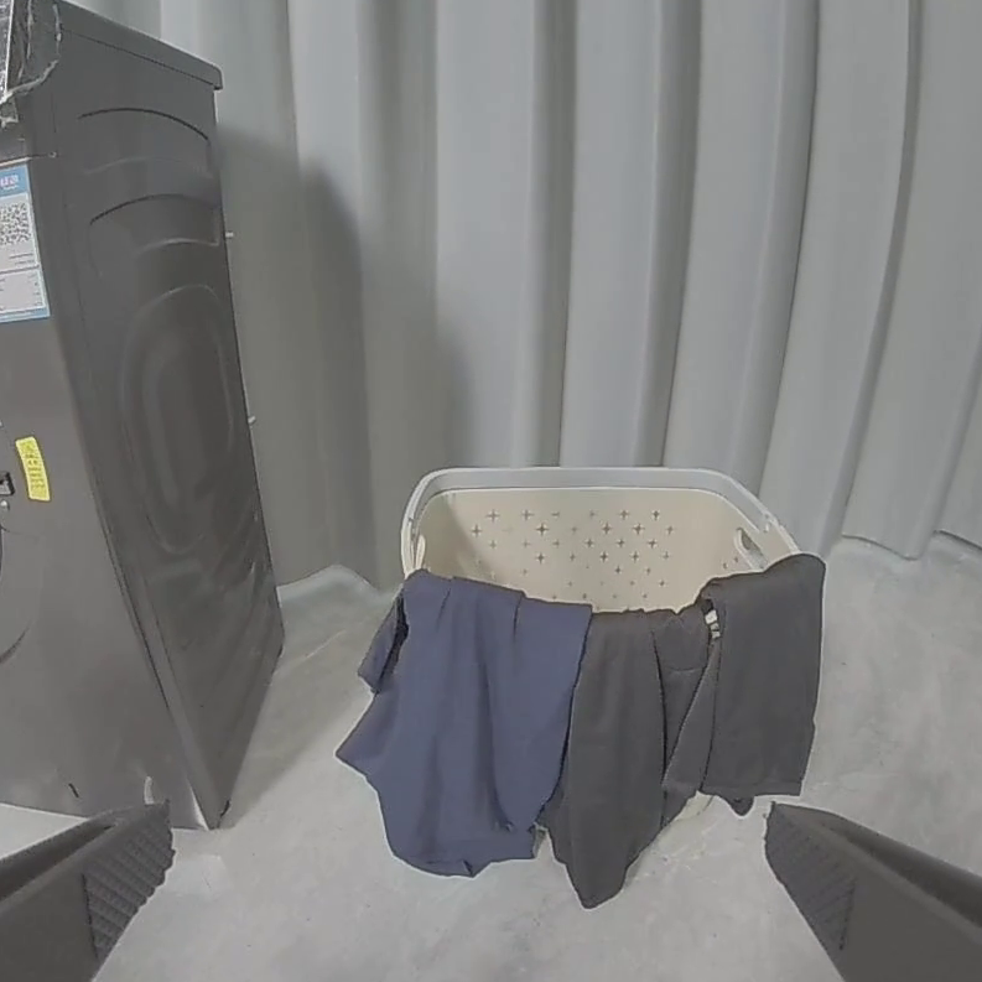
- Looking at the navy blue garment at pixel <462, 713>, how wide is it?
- The true width of the navy blue garment at pixel <462, 713> is 18.7 centimetres.
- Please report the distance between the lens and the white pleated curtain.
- Seen from the camera, the white pleated curtain lies at a depth of 75.4 centimetres.
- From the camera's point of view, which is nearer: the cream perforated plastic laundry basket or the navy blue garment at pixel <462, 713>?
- Between the navy blue garment at pixel <462, 713> and the cream perforated plastic laundry basket, the nearer to the camera turns out to be the navy blue garment.
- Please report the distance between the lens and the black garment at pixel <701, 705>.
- The estimated depth of the black garment at pixel <701, 705> from the camera is 54.5 centimetres.
